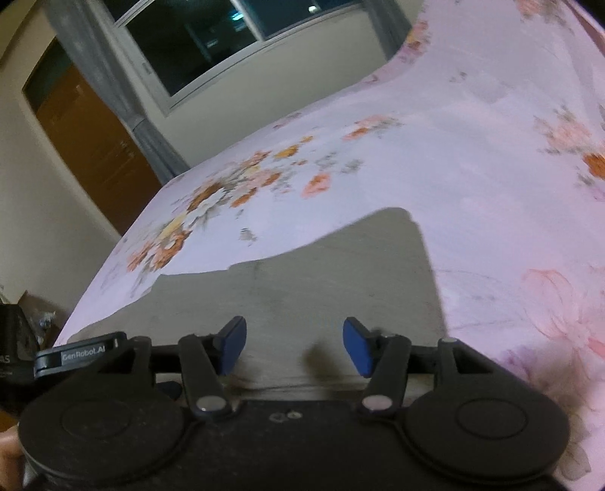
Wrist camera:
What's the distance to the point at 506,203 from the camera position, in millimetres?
223 millimetres.
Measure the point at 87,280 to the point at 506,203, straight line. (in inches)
111.2 inches
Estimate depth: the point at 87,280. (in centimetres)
That's 206.6 centimetres.
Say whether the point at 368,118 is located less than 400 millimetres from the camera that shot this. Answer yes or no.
no
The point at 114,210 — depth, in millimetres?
The camera is 2275 millimetres from the point at 114,210.
